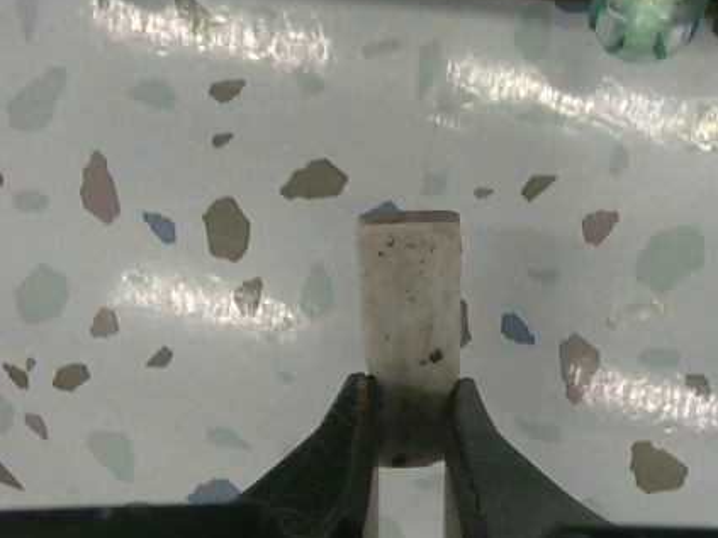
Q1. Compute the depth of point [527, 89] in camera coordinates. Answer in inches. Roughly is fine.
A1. I'd say 7 inches.

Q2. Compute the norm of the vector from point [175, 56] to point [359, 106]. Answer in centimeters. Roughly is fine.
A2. approx 5 centimeters

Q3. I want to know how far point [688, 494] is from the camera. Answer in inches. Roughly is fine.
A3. Somewhere near 8 inches.

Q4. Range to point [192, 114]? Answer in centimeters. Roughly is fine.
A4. 20 centimeters or so.

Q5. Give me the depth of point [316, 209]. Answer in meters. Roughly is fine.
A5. Point [316, 209] sits about 0.20 meters away.

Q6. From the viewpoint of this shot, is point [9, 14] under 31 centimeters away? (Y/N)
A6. Y

